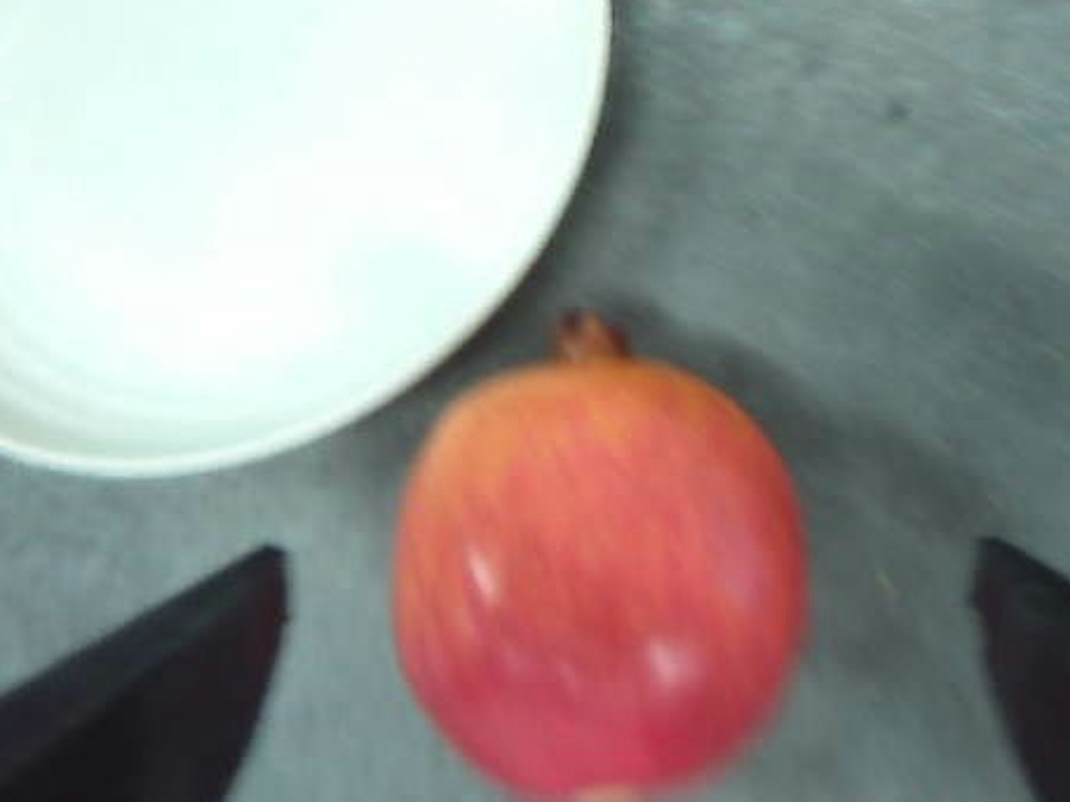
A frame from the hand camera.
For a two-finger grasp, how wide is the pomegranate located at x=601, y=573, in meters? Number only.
0.073
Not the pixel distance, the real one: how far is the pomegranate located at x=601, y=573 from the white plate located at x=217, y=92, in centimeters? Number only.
18.0
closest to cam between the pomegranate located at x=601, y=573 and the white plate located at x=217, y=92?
pomegranate
